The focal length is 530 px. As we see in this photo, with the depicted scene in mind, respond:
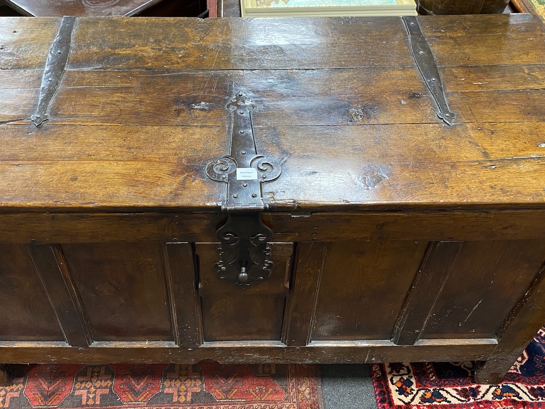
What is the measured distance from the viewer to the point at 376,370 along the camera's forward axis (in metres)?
1.61

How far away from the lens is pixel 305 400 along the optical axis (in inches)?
60.9

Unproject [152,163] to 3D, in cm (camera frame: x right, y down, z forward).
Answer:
(-24, -8, 104)

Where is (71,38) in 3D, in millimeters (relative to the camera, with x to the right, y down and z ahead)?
(-507, -417, 1297)

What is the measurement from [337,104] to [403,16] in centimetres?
42

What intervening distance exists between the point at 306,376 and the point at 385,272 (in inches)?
21.0

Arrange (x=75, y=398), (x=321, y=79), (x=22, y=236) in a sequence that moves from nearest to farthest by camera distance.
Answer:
1. (x=22, y=236)
2. (x=321, y=79)
3. (x=75, y=398)

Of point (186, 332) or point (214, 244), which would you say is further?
point (186, 332)

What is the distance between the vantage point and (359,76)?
1262mm

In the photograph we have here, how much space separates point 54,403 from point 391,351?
95cm

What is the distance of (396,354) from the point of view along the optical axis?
1442mm

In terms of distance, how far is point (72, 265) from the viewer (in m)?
1.15

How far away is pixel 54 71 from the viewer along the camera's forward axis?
1206 millimetres

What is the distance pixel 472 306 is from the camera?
52.3 inches

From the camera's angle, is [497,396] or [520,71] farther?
[497,396]

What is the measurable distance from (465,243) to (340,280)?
280 millimetres

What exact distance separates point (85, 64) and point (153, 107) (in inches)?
9.4

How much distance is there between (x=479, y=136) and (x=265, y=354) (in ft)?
2.49

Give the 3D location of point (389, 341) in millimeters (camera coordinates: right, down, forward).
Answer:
(303, 357, 1423)

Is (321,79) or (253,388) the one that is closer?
(321,79)

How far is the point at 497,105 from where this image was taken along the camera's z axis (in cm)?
120

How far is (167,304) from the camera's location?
1.27 m

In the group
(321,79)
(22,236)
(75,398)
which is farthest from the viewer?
(75,398)
